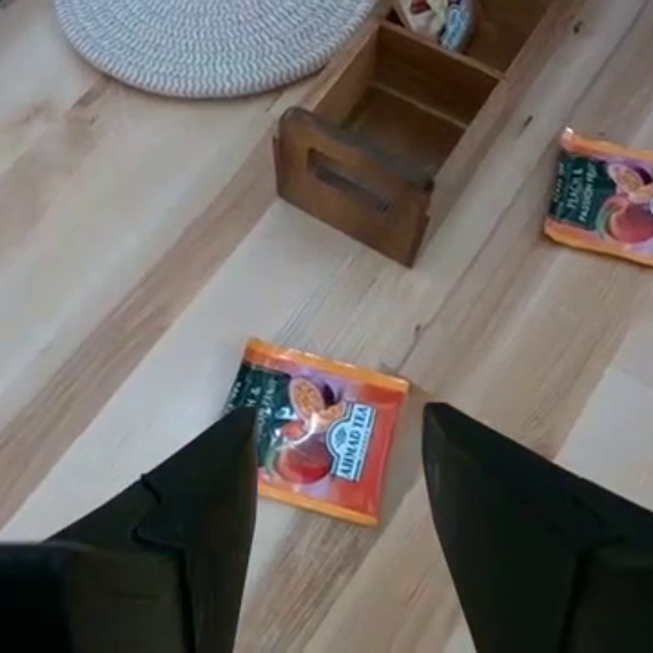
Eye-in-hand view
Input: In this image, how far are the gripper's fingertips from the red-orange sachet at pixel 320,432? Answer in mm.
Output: 145 mm.
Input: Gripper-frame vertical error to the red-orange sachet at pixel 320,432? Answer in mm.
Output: Down: 71 mm.
